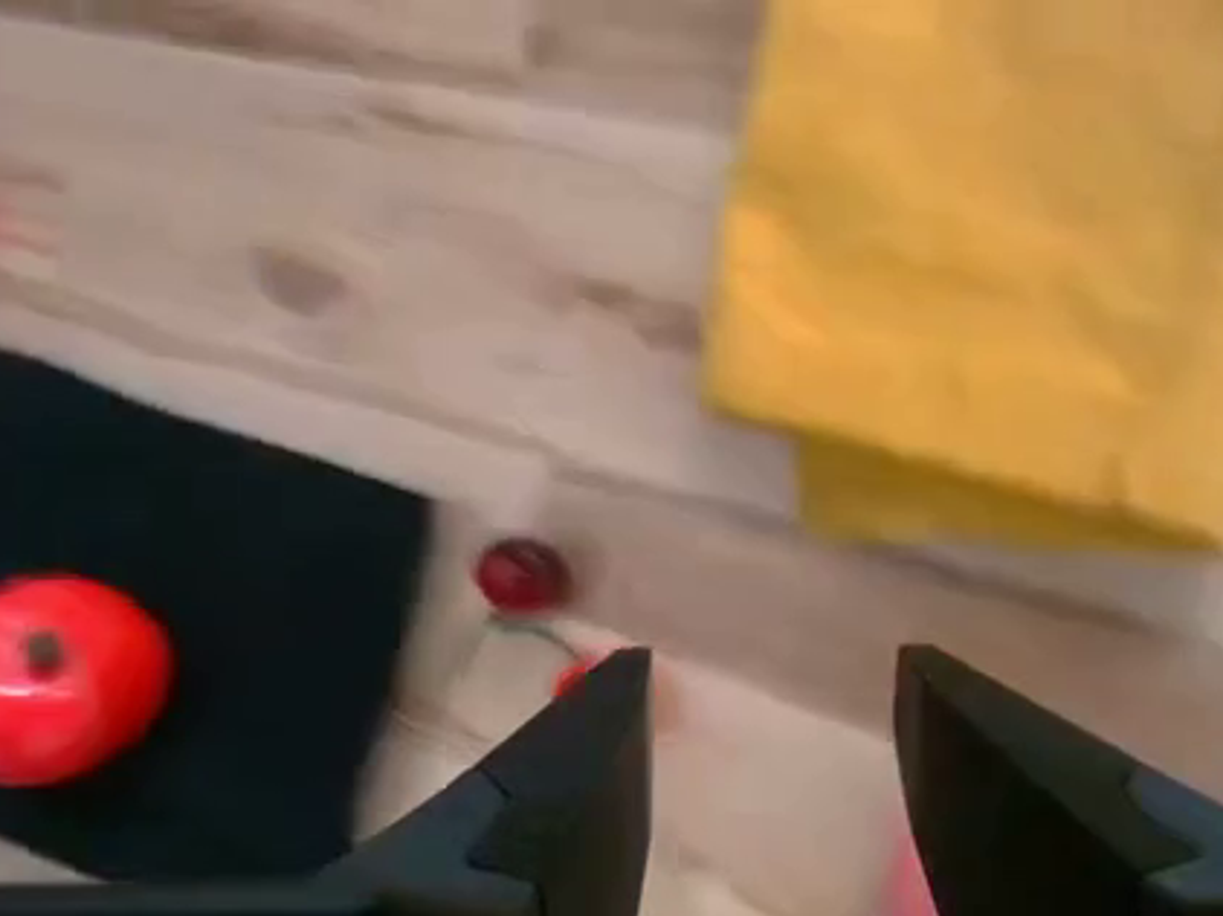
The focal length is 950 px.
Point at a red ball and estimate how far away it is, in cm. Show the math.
Pixel: (44, 656)
Endpoints: (42, 578), (42, 784)
Size in pixels = 784 - 578 = 206 px
Actual size ≈ 5.7 cm
Distance = focal length × actual size / size in pixels = 950 × 5.7 / 206 = 26.3 cm
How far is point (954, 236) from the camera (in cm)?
21.1
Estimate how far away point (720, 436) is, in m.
0.240
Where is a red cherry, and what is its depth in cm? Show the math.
Pixel: (520, 575)
Endpoints: (476, 575), (569, 575)
Size in pixels = 569 - 476 = 93 px
Actual size ≈ 2.3 cm
Distance = focal length × actual size / size in pixels = 950 × 2.3 / 93 = 23.5 cm
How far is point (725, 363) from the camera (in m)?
0.222
